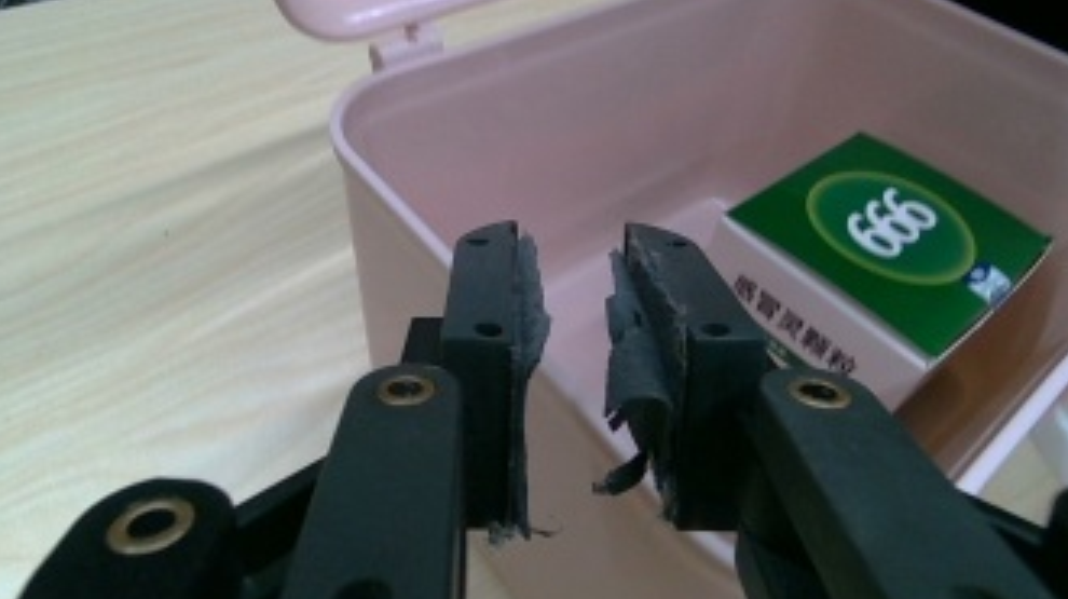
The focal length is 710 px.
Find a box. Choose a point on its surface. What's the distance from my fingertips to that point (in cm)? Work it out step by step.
Where the fingertips would meet: at (574, 262), depth ≈ 11.2 cm
Box: at (872, 257), depth ≈ 22.0 cm
Forward = object depth - fingertip depth = 22.0 - 11.2 = 10.8 cm
Right of the fingertips ≈ 10.3 cm
Down from the fingertips ≈ 0.0 cm
Straight-line distance = √(forward² + right² + down²) = √(10.8² + 10.3² + 0.0²) = 14.9 cm
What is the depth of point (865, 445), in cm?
6.3
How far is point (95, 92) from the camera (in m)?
0.380
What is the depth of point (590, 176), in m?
0.275
